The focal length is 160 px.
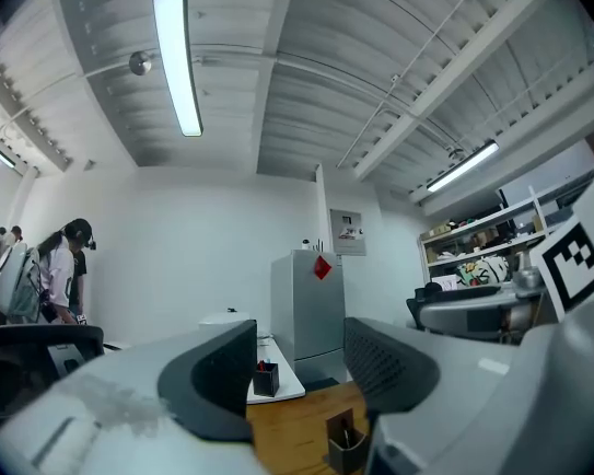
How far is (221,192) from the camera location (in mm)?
1842

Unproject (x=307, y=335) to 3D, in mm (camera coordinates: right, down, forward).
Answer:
(80, 721, 1111)

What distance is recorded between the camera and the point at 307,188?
2.190m

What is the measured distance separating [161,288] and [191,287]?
34.0 centimetres

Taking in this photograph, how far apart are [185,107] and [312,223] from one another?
1.734 metres

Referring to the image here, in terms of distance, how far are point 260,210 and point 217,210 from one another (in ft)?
1.658

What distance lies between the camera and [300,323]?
3.660 ft

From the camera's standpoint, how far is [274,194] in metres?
2.023

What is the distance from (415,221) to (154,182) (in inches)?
164.06

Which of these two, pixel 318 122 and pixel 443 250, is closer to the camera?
pixel 318 122

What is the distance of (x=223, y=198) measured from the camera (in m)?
1.824

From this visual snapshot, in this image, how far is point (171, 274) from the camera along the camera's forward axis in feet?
4.720

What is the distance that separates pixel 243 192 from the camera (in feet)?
6.291

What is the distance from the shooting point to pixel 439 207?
8.519 ft

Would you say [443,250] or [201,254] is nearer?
[201,254]

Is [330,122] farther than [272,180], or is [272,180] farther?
[272,180]

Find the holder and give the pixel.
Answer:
(345, 445)

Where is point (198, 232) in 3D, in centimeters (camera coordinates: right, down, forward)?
(-106.6, -5.2, 163.5)
